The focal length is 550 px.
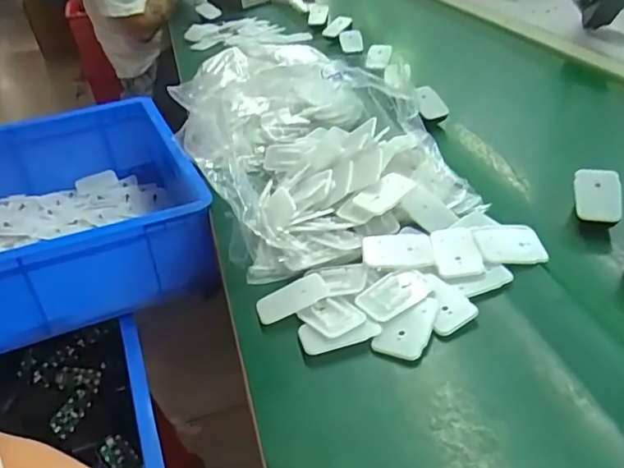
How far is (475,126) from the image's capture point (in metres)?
1.394

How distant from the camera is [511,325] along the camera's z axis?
455mm

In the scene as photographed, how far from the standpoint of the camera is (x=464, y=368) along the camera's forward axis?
436 mm

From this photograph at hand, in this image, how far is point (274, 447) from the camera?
16.06 inches

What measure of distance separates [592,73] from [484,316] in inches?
27.17

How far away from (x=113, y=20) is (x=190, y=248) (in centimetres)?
85.7

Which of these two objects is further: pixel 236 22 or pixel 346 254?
pixel 236 22

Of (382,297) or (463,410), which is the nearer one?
(463,410)

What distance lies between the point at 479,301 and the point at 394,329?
8.4cm

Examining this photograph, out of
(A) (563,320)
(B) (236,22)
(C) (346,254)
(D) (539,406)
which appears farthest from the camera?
(B) (236,22)

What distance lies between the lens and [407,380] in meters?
0.434

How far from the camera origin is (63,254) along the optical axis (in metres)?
0.621

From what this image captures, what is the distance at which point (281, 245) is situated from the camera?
55.2 cm

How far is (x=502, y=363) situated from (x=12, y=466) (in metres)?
0.339

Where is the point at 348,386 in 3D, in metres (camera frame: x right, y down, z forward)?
(0.029, 0.121, 0.435)

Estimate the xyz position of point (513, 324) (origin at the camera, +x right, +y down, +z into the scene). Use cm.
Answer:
(16.8, 7.6, 45.5)

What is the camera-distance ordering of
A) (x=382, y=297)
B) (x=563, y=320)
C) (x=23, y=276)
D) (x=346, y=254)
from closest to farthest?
(x=563, y=320)
(x=382, y=297)
(x=346, y=254)
(x=23, y=276)

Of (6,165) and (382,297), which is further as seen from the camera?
(6,165)

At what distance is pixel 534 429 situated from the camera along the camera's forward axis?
0.386 m

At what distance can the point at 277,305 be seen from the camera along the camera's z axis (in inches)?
20.13

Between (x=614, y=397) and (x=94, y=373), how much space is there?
604mm

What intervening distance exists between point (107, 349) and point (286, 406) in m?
0.452

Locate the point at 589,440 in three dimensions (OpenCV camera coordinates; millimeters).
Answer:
(192, 143, 378)
